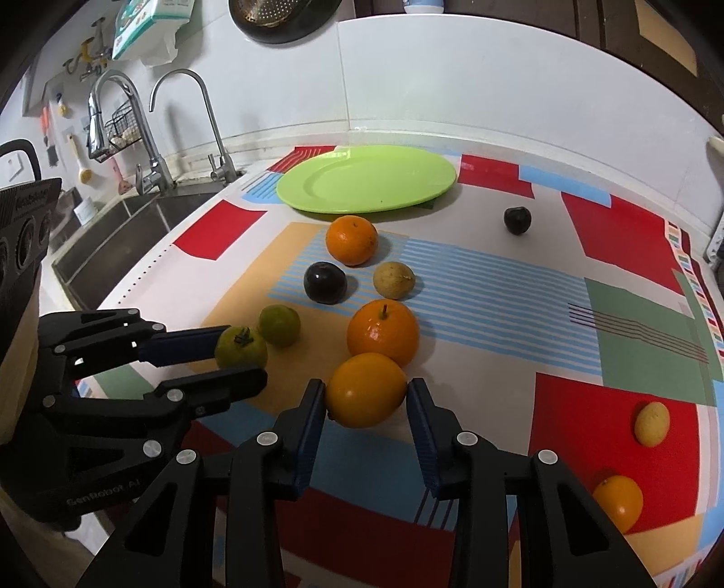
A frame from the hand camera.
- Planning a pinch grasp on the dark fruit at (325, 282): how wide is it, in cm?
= 3.0
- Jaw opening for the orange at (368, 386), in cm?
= 3.0
